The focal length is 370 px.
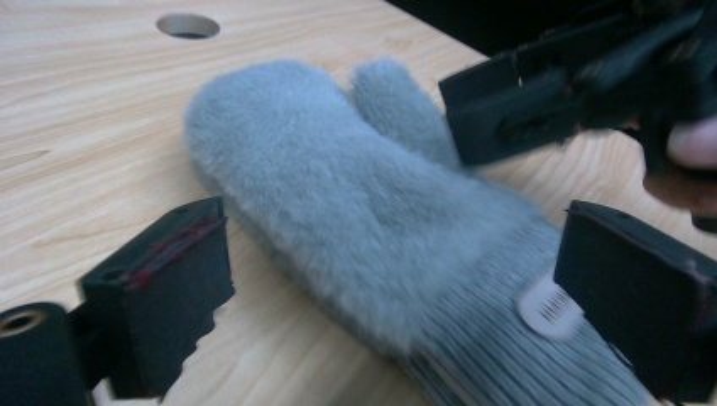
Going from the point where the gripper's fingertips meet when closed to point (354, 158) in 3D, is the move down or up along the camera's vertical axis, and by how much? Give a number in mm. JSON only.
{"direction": "up", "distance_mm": 25}

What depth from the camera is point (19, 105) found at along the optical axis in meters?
0.208

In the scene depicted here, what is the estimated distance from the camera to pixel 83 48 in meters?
0.260

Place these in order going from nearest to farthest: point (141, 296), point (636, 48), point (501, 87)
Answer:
point (141, 296)
point (636, 48)
point (501, 87)

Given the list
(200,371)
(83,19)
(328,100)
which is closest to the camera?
(200,371)

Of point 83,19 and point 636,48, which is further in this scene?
point 83,19

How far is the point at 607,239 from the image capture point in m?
0.076

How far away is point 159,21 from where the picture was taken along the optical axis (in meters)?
0.309

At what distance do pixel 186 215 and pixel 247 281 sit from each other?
8.9 centimetres

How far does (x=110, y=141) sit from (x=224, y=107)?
0.291 feet

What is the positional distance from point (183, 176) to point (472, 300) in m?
0.160

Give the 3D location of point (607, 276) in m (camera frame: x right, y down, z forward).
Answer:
(0.052, 0.015, 0.076)

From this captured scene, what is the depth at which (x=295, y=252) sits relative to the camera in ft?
0.462

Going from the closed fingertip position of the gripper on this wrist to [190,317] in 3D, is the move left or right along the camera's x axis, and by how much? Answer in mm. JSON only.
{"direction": "left", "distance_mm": 44}

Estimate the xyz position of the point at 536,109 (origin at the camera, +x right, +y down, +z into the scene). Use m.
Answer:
(0.059, -0.031, 0.122)

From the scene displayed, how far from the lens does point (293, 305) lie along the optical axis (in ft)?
0.530

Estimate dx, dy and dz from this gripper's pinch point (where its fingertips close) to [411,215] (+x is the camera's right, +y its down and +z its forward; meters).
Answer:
(0.010, -0.003, 0.022)

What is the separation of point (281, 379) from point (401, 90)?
13.3cm

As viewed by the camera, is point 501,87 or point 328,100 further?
point 501,87

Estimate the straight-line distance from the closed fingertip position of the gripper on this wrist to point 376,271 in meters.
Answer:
0.025

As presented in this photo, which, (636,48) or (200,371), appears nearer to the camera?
(636,48)

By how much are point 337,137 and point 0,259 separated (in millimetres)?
145

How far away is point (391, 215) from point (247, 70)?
105mm

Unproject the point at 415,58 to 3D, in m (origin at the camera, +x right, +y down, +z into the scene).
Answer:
(0.056, -0.144, 0.364)

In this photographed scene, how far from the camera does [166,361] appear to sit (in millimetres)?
69

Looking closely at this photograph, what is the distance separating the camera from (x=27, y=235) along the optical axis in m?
0.157

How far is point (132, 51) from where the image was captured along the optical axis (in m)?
0.270
